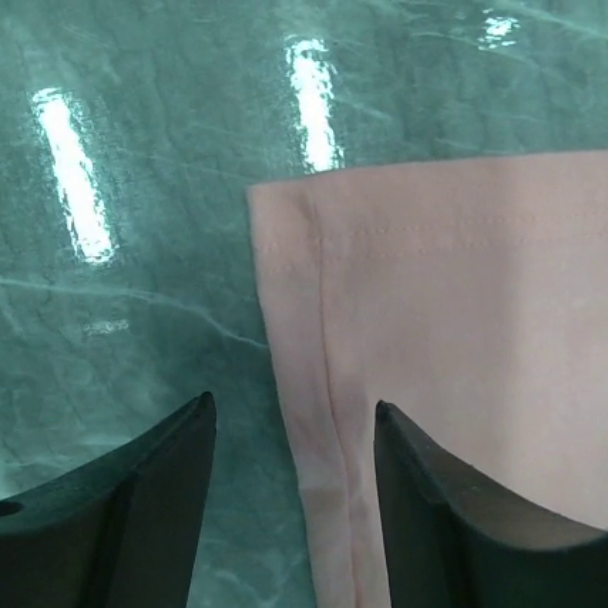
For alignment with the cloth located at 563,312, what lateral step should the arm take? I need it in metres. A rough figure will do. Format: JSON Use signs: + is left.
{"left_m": -0.08}
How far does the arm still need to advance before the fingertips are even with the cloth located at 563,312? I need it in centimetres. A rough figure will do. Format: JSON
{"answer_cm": 4}
